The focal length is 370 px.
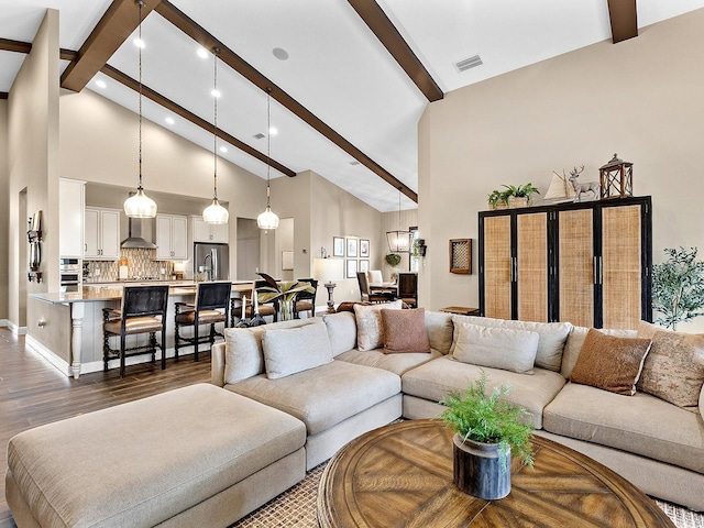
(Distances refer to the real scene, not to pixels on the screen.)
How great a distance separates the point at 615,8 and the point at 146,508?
5.54 m

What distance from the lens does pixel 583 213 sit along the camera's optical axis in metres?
4.05

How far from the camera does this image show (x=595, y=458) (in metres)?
2.14

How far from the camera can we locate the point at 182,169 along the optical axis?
841 cm

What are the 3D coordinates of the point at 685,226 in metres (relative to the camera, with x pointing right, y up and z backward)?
(3.52, 0.40, -3.95)

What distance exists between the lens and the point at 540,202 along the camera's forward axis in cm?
491

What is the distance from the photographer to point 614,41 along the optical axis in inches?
169

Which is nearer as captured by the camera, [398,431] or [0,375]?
[398,431]

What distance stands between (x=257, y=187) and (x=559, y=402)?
29.5 feet

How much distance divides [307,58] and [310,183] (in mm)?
4151

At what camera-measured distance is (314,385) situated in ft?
8.23

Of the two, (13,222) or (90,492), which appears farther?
(13,222)

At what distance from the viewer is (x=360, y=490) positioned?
4.48 feet

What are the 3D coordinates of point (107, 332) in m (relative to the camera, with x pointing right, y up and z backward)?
(-2.92, -0.82, -4.46)

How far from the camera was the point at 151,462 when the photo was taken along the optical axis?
1550 mm

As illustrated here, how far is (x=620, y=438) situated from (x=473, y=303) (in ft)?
11.5

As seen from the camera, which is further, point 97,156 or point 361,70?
point 97,156

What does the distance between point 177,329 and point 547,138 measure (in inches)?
217

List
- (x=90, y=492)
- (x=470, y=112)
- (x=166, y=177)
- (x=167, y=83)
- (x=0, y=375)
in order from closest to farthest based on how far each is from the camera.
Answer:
(x=90, y=492), (x=0, y=375), (x=470, y=112), (x=167, y=83), (x=166, y=177)

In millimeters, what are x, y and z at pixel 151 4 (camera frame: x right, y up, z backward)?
(-2534, 3270, -4723)

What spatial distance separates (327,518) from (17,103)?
902cm

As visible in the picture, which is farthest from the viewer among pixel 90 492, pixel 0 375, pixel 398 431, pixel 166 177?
pixel 166 177

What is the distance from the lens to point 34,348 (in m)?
5.50
